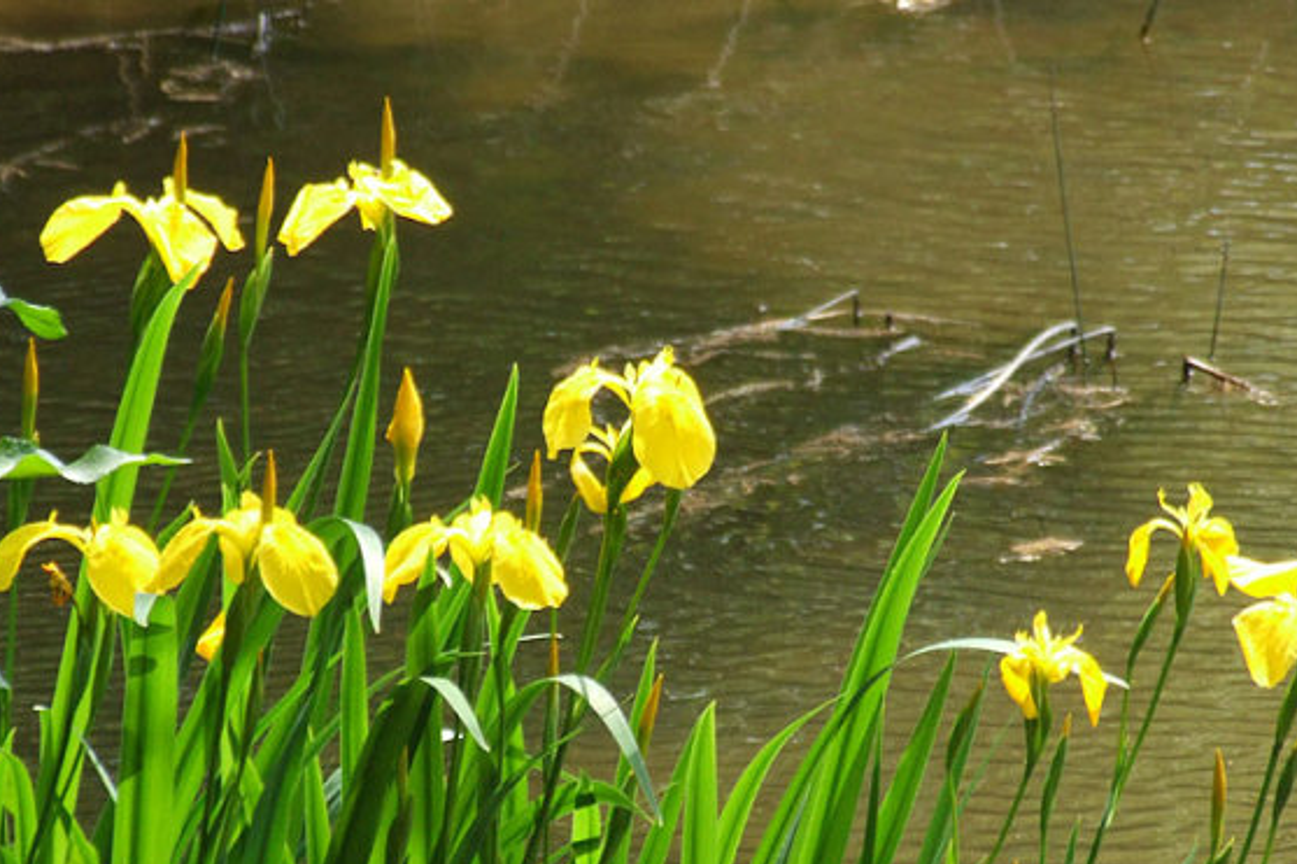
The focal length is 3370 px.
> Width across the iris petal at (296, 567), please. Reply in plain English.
0.03 m or so.
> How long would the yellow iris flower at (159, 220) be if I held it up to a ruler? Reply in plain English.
It measures roughly 0.10 m.
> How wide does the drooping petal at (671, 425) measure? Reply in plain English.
Roughly 0.03 m.
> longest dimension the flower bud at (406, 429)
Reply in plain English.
close to 0.05 m
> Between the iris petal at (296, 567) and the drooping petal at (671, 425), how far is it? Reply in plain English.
Roughly 0.18 m in a straight line.
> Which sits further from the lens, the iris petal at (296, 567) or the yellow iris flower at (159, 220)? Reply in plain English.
Farther: the yellow iris flower
